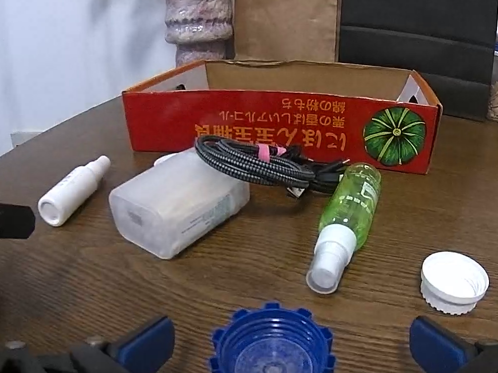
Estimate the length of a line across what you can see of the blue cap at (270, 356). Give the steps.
Actual size ≈ 4.5 cm
Endpoints: (213, 350), (335, 363)
Size in the image = √((335 − 213)² + (363 − 350)²) = 123 px
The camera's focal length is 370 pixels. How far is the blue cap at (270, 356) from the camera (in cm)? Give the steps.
Distance from the camera = focal length × actual size ÷ size in the image = 370 × 4.5 ÷ 123 = 13.5 cm
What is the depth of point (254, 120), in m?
0.346
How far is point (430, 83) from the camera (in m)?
0.533
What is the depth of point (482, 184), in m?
0.337
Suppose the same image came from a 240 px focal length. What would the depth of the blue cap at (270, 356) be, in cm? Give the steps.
Distance from the camera = focal length × actual size ÷ size in the image = 240 × 4.5 ÷ 123 = 8.8 cm
